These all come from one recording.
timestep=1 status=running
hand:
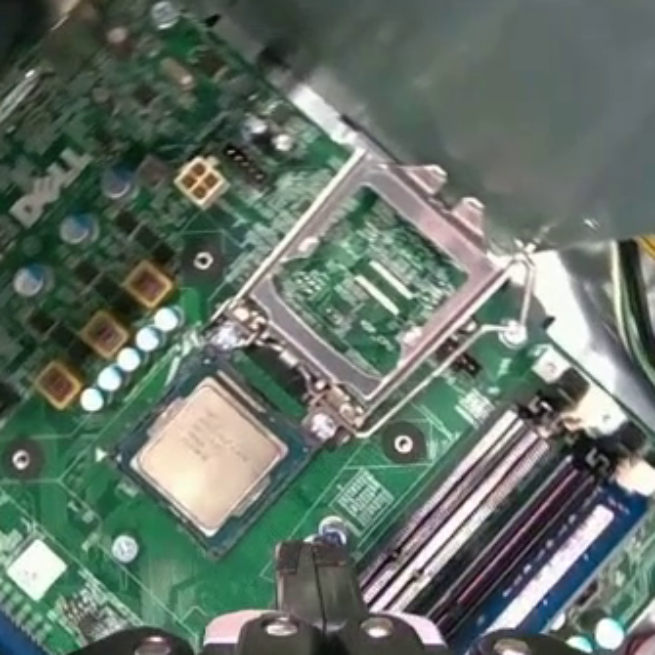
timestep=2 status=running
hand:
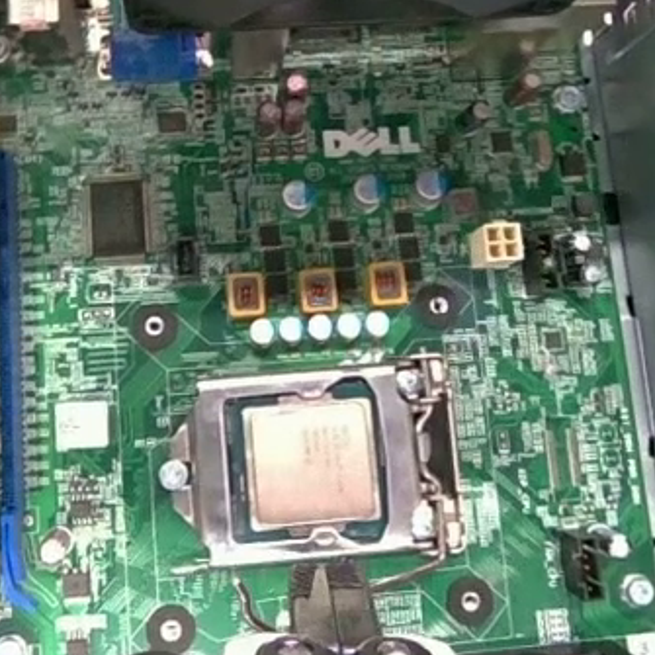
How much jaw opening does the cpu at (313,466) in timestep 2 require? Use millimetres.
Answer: 32 mm
